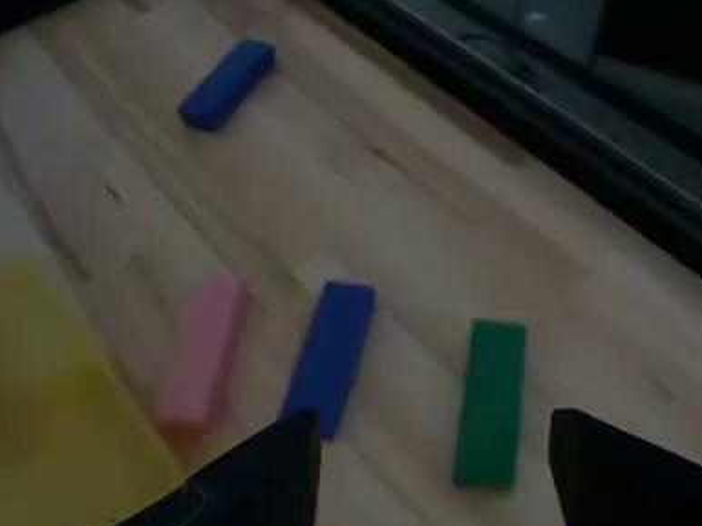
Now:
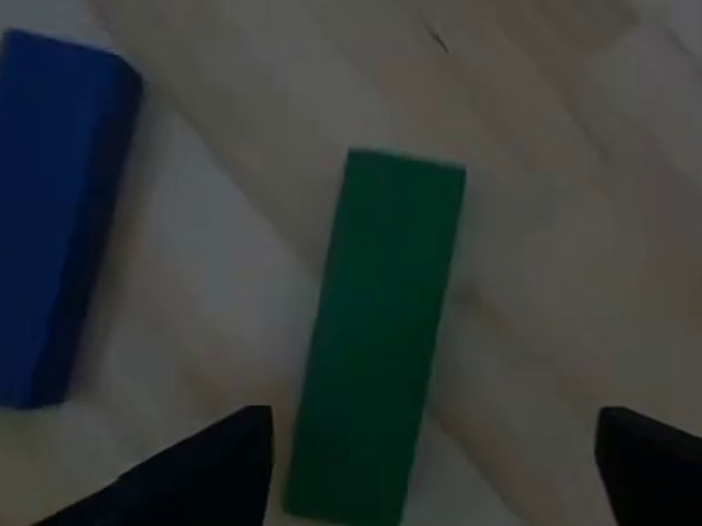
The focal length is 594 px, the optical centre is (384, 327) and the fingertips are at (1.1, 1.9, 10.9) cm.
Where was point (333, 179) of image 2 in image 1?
[462, 334]
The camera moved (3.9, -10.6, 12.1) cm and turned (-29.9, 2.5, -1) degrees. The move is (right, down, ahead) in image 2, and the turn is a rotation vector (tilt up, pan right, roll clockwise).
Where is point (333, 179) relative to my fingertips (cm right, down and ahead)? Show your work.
In image 1: (462, 334)
Lens distortion: small
With the camera's turn undone = (462, 334) rotated by (29.9, -2.5, 1) degrees = (447, -3)
Shift in y = -3 - 179 = -182 px
Pixels from centre = -3 - 327 = -330 px
Depth = (focal length * move down - pixels from centre * move ahead) / shift = (594 * (-10.6) - (-330) * 12.1) / (-182) = (-6296.4 - (-3993)) / (-182) = -2303.4 / (-182) = 12.7 cm
Right of the camera = (x - centre x) * depth / focal length = (333 - 384) * 12.7 / 594 = -1.1 cm
Down from the camera = (y - centre y) * depth / focal length = (179 - 327) * 12.7 / 594 = -3.2 cm
From the fingertips = (right, down, depth) - fingertips = (-1.1, -3.2, 12.7) - (1.1, 1.9, 10.9) = (-2.2, -5.1, 1.8) cm
Between the fingers? no
